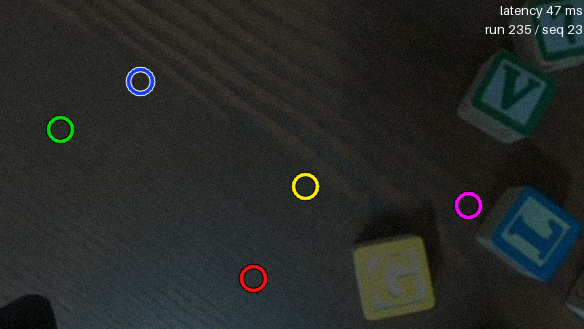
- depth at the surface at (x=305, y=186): 29.9 cm
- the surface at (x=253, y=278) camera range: 29.7 cm
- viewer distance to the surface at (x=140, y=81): 30.7 cm
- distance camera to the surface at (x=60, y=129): 30.8 cm
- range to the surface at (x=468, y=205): 29.3 cm
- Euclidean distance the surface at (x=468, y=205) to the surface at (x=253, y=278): 10.7 cm
